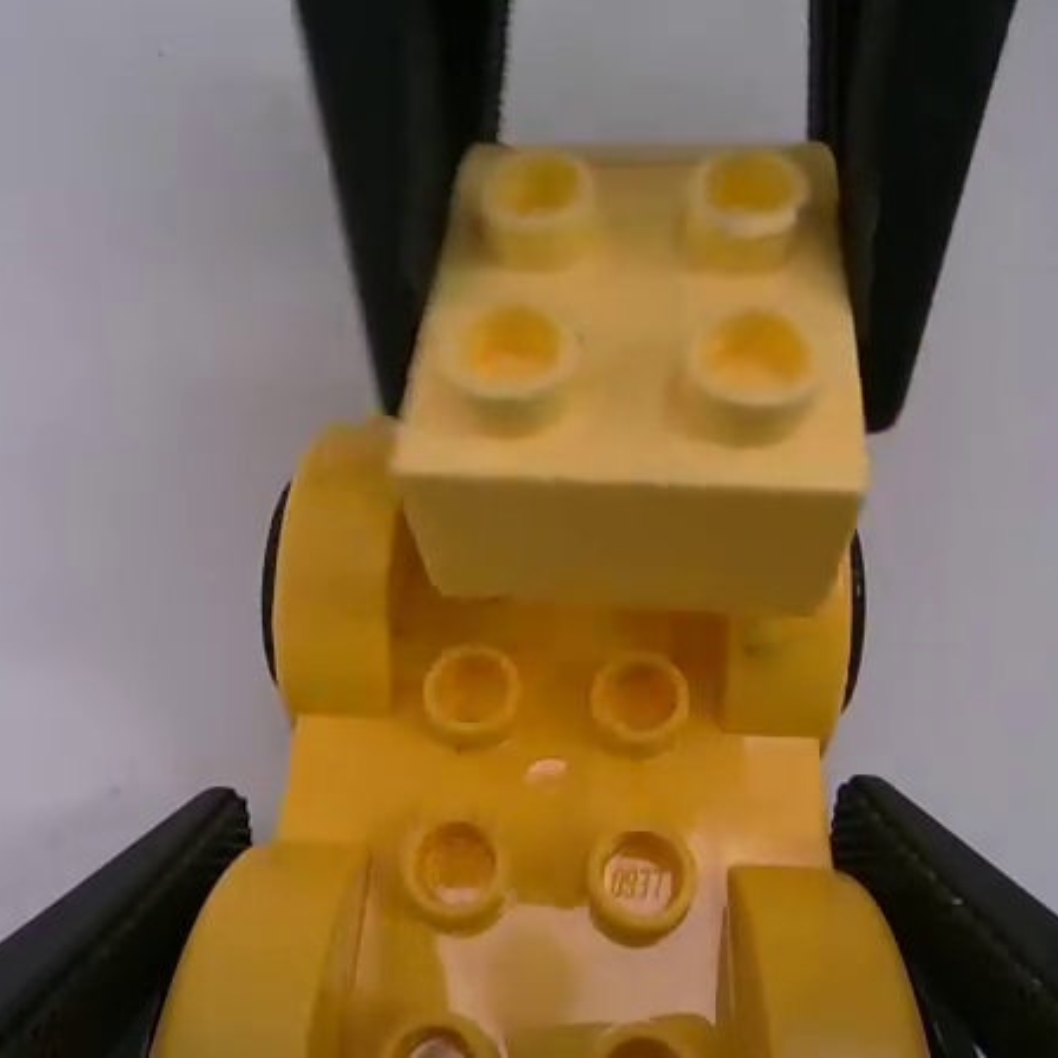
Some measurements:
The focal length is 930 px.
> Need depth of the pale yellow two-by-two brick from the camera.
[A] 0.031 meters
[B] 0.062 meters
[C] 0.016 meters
B
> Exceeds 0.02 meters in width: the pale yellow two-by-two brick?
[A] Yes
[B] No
A
